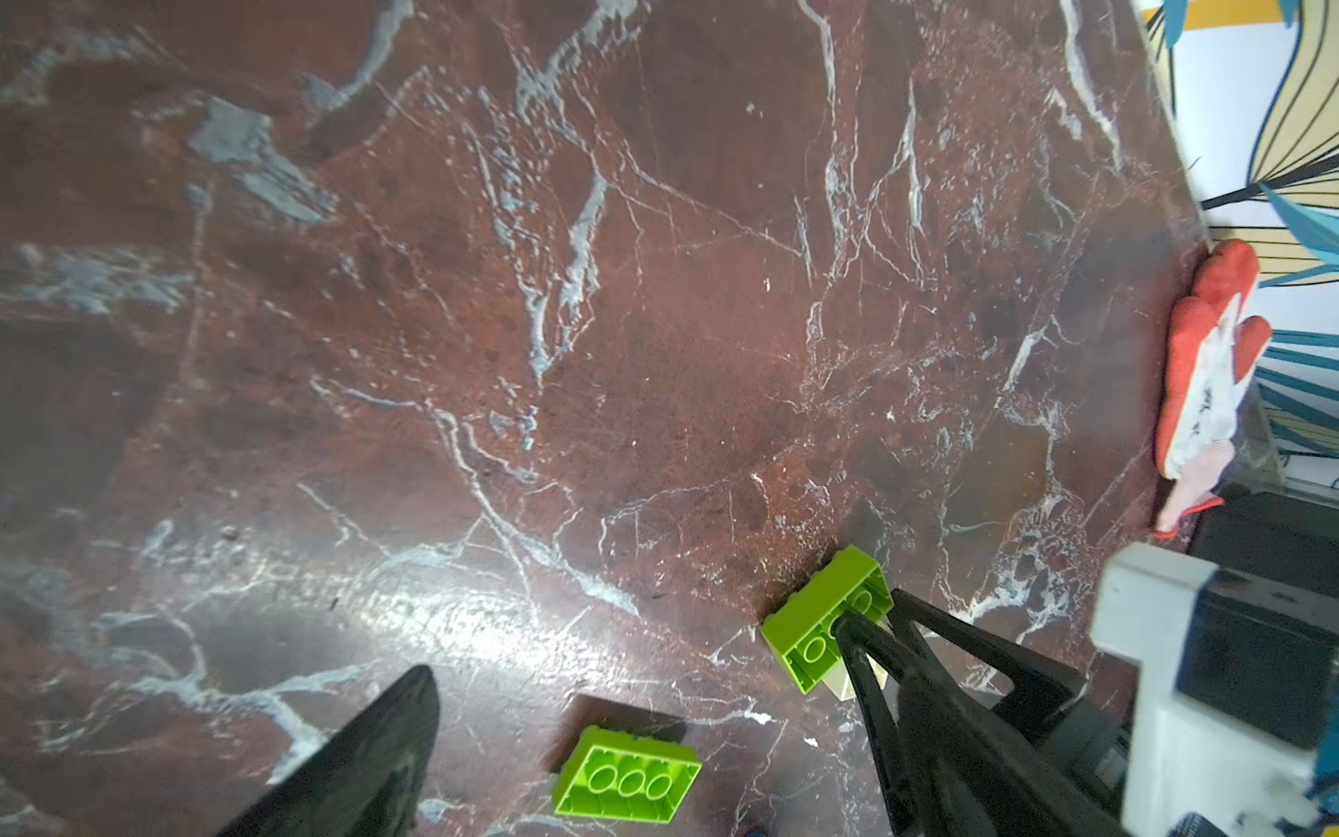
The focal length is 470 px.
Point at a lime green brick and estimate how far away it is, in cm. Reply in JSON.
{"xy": [848, 585], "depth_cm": 22.9}
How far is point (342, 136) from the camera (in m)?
0.127
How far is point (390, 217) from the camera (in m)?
0.135
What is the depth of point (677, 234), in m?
0.172
